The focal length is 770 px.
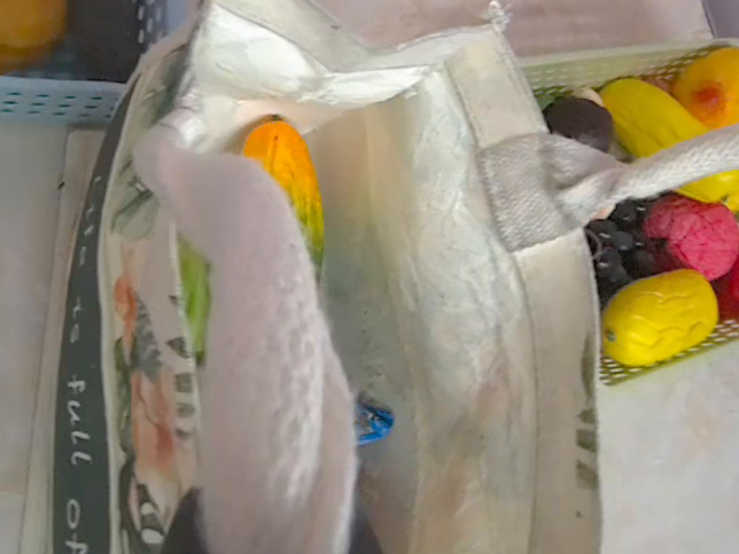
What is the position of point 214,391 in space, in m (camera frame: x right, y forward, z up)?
(-0.018, 0.088, -0.011)

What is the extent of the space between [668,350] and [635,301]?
0.037 m

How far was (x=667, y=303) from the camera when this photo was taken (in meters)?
0.572

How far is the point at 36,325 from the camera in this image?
1.399 ft

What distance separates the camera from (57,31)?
0.406 meters

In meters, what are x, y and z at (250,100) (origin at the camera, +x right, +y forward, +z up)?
(-0.036, 0.223, 0.050)

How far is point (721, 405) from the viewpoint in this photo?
702mm

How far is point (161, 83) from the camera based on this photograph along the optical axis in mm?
202

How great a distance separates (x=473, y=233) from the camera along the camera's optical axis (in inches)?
9.86

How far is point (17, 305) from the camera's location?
1.385 ft

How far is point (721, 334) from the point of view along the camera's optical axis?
629 mm

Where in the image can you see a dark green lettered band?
(74, 463)

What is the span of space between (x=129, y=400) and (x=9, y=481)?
280mm
